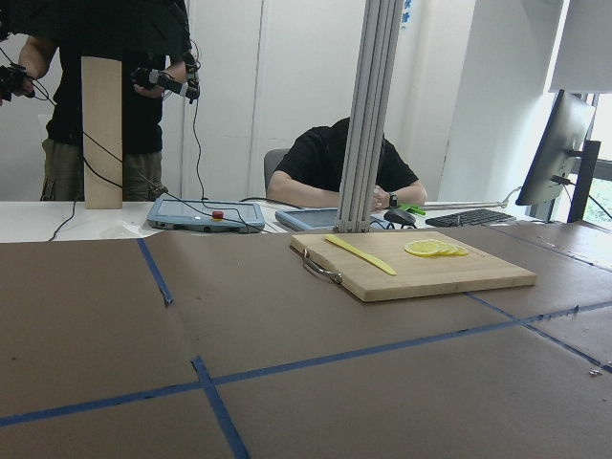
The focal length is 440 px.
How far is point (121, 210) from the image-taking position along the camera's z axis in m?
1.241

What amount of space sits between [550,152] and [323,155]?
0.722m

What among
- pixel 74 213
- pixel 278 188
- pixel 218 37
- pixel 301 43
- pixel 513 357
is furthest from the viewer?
pixel 301 43

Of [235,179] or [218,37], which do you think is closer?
[218,37]

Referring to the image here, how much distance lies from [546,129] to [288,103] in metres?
1.868

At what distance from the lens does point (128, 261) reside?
0.615 m

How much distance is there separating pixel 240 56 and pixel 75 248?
2185 millimetres

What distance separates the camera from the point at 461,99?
256.4 cm

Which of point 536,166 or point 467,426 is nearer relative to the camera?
point 467,426

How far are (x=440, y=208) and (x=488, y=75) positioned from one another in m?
1.291

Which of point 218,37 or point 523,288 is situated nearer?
point 523,288

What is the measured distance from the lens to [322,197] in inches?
58.49

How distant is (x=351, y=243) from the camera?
75.2 centimetres

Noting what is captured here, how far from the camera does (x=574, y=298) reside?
666mm

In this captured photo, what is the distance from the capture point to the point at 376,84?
0.797 m

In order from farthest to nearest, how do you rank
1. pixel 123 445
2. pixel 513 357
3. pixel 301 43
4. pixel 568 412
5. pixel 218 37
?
pixel 301 43
pixel 218 37
pixel 513 357
pixel 568 412
pixel 123 445

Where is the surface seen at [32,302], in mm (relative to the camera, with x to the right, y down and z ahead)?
(-291, 75, 472)

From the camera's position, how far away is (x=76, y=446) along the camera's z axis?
293mm

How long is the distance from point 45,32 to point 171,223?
0.546m

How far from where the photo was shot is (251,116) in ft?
8.861

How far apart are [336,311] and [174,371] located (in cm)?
21.4

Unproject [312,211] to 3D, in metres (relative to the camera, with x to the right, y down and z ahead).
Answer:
(0.017, -0.061, 1.349)

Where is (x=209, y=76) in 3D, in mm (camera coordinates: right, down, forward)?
(-547, -879, 2521)
